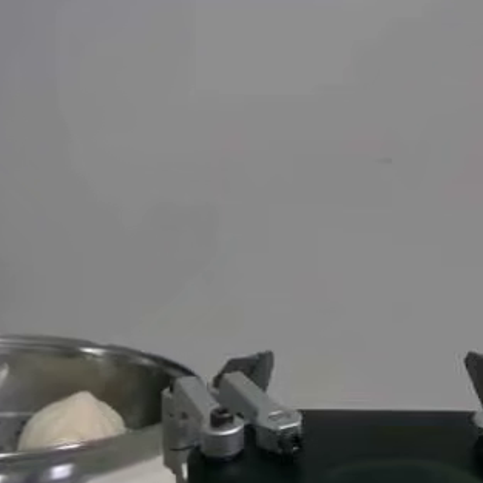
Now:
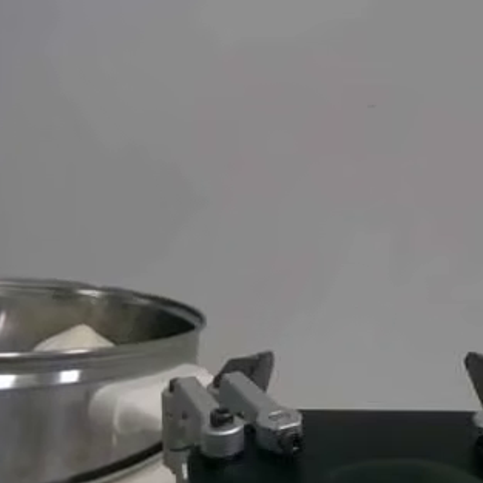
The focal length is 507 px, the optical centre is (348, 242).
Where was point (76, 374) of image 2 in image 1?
[66, 468]
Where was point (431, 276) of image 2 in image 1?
[439, 335]
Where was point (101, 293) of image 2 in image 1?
[104, 352]
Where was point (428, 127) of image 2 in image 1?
[437, 183]
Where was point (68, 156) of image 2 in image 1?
[84, 200]
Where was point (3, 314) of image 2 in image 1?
[9, 371]
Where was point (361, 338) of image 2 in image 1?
[367, 395]
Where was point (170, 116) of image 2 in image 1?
[183, 164]
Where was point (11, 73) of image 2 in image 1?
[33, 118]
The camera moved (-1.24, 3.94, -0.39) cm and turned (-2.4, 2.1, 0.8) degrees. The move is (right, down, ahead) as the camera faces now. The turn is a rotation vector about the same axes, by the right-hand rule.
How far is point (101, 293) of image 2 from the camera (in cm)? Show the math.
Match in image 1: (104, 352)
Lens distortion: small
Without the rotation = (104, 352) rotated by (2.4, -2.1, -0.8) degrees = (84, 335)
Parallax in y = 335 − 293 = 42 px
Pixels from centre = 335 − 242 = 93 px
Depth = (focal length × move down − pixels from centre × move ahead) ÷ parallax = (507 × 3.94 − 93 × (-0.39)) ÷ 42 = (1997.58 − (-36.27)) ÷ 42 = 2033.85 ÷ 42 = 48.4 cm
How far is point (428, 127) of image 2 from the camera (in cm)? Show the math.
Match in image 1: (437, 183)
Lens distortion: small
Without the rotation = (437, 183) rotated by (2.4, -2.1, -0.8) degrees = (417, 161)
Parallax in y = 161 − 127 = 34 px
Pixels from centre = 161 − 242 = -81 px
Depth = (focal length × move down − pixels from centre × move ahead) ÷ parallax = (507 × 3.94 − (-81) × (-0.39)) ÷ 34 = (1997.58 − 31.59) ÷ 34 = 1965.99 ÷ 34 = 57.8 cm
